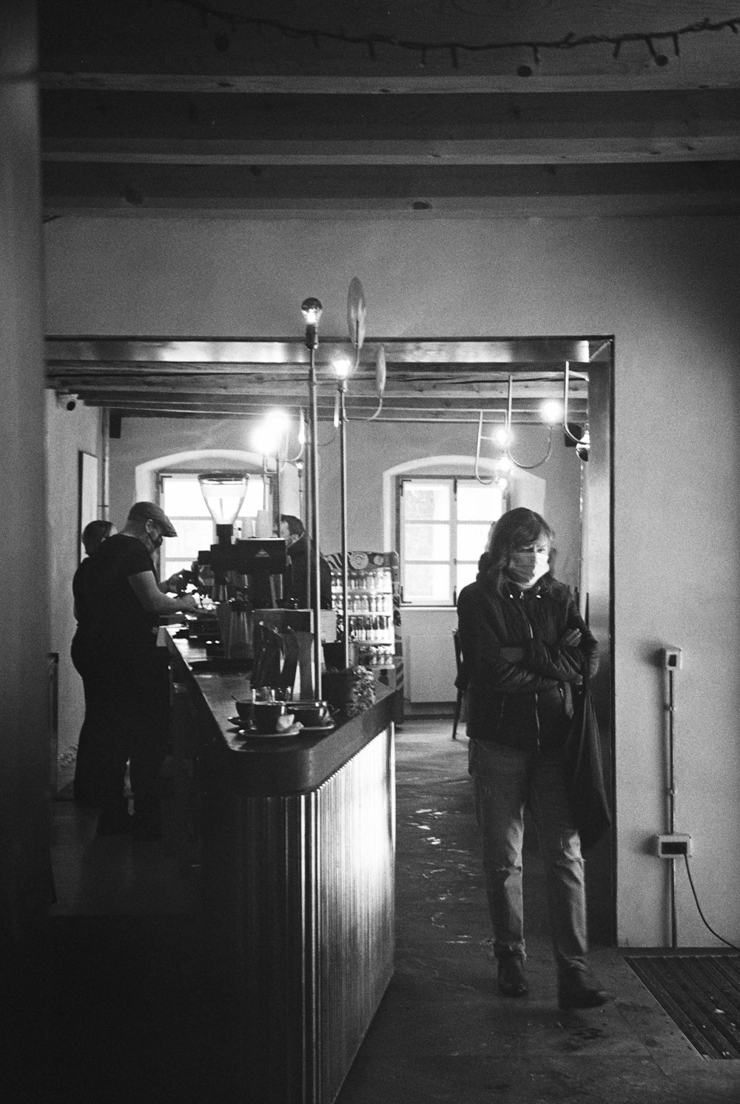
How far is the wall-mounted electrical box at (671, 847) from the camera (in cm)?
434.4
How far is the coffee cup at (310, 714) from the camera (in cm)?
277.9
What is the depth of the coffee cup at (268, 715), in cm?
262.3
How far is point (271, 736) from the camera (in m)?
2.621
